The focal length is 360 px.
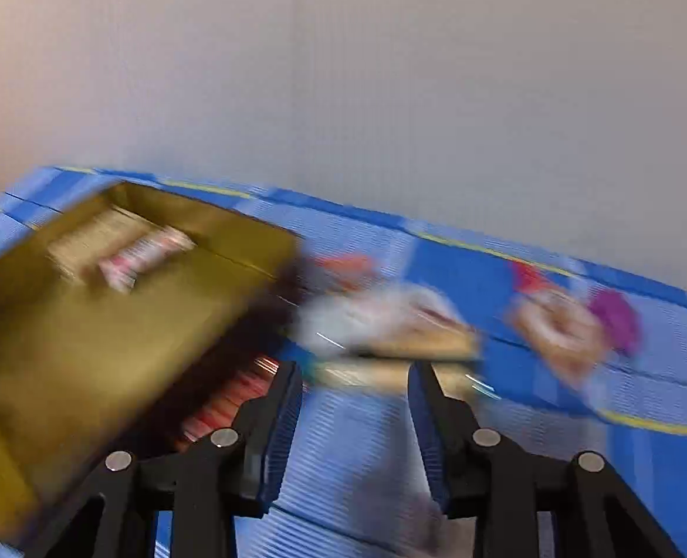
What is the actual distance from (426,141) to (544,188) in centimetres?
13.5

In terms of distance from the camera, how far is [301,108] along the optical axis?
0.374 metres

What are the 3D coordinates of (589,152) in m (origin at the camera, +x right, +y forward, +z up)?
(0.248, 0.287, 0.128)

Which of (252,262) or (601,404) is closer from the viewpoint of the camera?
(601,404)

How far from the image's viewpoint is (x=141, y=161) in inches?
19.67

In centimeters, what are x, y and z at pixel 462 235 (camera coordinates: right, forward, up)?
(11.7, 34.3, 4.3)

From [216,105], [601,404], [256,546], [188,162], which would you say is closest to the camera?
[256,546]

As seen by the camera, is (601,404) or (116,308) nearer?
(601,404)

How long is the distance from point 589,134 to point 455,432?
343mm

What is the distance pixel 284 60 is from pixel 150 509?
40.8 centimetres

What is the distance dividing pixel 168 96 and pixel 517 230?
0.485m

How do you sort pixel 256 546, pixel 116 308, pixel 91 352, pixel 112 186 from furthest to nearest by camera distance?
1. pixel 112 186
2. pixel 116 308
3. pixel 91 352
4. pixel 256 546

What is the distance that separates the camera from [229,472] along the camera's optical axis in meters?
0.070

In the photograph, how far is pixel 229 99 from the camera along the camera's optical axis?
0.393m

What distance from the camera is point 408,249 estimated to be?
321 millimetres

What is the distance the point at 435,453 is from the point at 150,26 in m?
0.559

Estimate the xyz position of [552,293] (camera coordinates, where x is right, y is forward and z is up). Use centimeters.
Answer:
(15.9, 24.3, -1.2)

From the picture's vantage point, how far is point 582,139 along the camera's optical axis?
28.4 centimetres

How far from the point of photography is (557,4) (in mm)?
215

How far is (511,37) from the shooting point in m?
0.254

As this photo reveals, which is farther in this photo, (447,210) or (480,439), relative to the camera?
(447,210)

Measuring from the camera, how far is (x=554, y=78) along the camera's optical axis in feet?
0.856

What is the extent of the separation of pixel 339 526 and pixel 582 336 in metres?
0.199
